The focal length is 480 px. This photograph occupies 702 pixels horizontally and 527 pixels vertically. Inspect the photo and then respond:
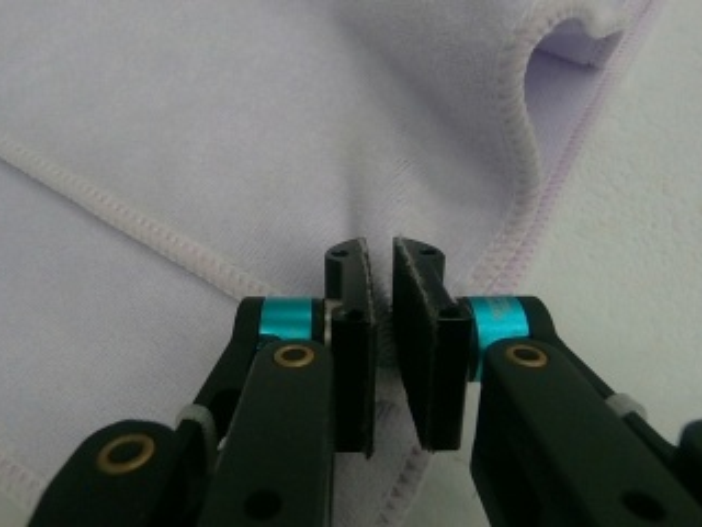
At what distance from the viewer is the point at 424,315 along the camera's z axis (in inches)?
3.00

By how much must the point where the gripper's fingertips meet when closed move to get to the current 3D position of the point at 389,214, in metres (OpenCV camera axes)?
(0.005, -0.018, 0.003)

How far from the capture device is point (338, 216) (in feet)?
0.382

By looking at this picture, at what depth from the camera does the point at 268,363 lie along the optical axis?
0.217ft

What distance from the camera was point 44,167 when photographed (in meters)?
0.140

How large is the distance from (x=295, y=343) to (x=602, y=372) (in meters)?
0.076

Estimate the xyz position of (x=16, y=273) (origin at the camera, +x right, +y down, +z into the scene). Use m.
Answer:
(-0.090, 0.003, 0.123)

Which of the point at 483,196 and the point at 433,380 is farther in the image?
the point at 483,196

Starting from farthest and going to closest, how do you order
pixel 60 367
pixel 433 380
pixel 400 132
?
pixel 400 132 → pixel 60 367 → pixel 433 380

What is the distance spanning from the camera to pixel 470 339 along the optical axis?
0.240ft

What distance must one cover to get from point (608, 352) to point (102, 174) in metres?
0.144

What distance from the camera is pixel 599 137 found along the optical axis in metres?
0.146

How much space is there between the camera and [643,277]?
0.122 meters

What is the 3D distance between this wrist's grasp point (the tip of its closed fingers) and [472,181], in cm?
3.7

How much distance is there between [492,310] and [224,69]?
0.417 feet

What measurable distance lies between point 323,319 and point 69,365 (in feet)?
0.209

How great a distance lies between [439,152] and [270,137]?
0.158ft

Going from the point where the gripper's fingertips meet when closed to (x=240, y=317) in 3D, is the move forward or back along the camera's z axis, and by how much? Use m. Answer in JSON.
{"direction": "back", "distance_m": 0.032}

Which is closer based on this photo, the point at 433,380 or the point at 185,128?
the point at 433,380

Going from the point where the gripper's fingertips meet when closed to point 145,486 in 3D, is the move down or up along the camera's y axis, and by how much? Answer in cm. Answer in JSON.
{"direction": "down", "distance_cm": 1.7}

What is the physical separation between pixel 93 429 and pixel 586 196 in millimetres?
133

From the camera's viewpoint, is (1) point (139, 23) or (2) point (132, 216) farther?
(1) point (139, 23)

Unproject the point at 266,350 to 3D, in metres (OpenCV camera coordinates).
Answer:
(-0.012, 0.013, 0.069)

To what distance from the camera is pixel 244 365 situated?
0.072m

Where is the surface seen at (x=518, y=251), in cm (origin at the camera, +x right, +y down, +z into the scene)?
(3.8, -0.3, 10.9)

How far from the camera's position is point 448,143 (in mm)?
125

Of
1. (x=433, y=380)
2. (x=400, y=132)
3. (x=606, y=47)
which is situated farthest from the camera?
(x=606, y=47)
